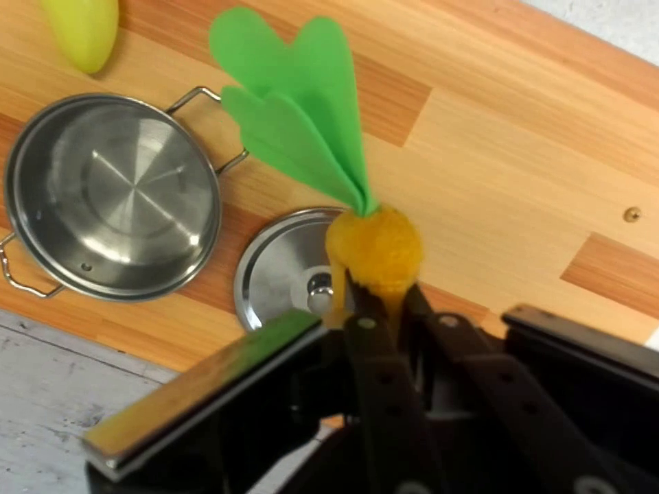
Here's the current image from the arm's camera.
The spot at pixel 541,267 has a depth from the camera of 279 mm.
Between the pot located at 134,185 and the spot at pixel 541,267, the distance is 220 mm.
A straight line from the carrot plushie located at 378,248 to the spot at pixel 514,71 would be 137 mm long.
